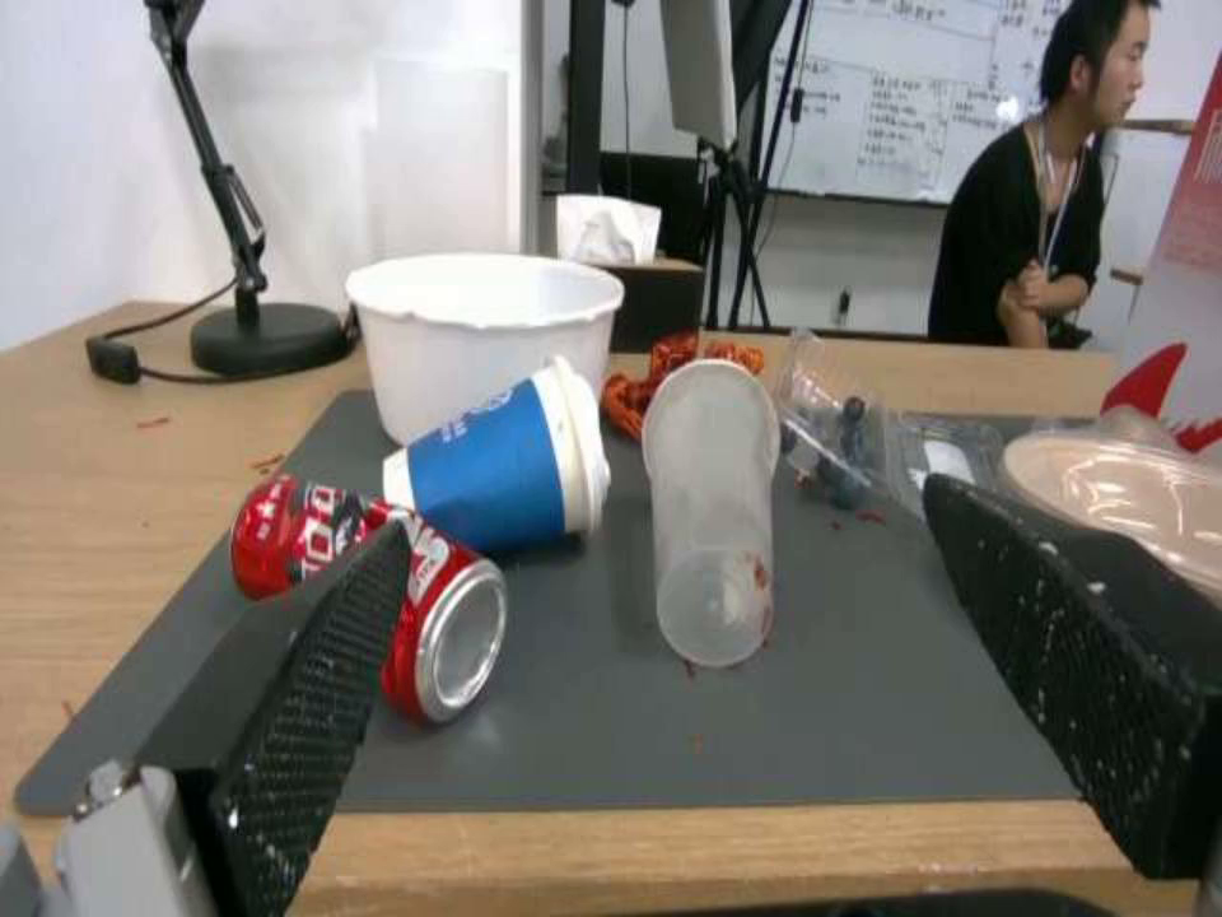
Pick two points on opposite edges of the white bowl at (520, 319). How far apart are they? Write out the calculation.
Real size ~ 21.4 cm
Endpoints: (367, 359), (623, 294)
Size in the image = sqrt((623 - 367)**2 + (359 - 294)**2) = 264 px
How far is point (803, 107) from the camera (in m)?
2.444
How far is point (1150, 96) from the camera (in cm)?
260.8
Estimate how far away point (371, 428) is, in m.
0.529
